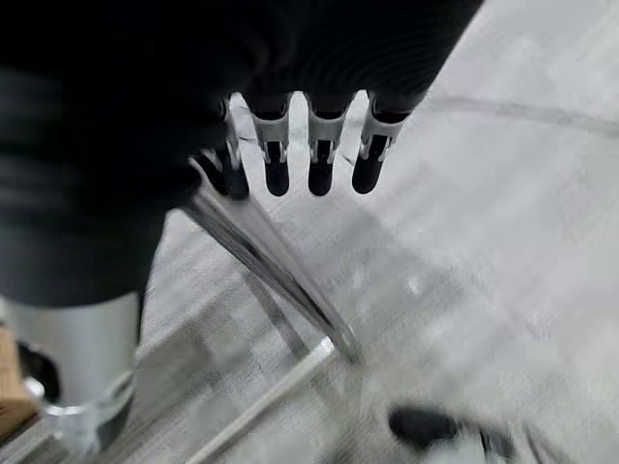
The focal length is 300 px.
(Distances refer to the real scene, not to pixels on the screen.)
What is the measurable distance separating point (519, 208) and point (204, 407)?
0.831m

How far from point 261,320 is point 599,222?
782 mm

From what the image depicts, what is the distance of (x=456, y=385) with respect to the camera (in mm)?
599

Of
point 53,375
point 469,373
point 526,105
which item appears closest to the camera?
point 53,375

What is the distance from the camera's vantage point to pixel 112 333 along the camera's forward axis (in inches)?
2.53

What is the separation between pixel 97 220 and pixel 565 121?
1.067m

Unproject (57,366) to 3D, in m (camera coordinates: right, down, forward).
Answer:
(-0.047, 0.024, 0.060)

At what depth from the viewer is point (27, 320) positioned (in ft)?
0.183

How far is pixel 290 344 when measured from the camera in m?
0.669

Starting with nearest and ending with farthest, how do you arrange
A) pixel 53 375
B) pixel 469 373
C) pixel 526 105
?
1. pixel 53 375
2. pixel 469 373
3. pixel 526 105

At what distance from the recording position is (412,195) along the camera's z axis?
0.749 m

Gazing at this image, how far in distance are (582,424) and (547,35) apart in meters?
1.005

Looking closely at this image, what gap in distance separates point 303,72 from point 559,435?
0.786 meters

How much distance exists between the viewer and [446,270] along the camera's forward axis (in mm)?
675

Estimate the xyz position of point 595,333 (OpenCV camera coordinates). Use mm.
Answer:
(594, 173, 599)

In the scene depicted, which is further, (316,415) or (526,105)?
(526,105)

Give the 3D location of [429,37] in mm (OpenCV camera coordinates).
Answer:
(33, -51, 74)

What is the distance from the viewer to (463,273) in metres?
0.669

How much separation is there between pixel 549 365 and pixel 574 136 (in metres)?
0.567

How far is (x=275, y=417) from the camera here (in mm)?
628

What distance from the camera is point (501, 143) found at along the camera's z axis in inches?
30.31

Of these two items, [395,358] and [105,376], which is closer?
[105,376]
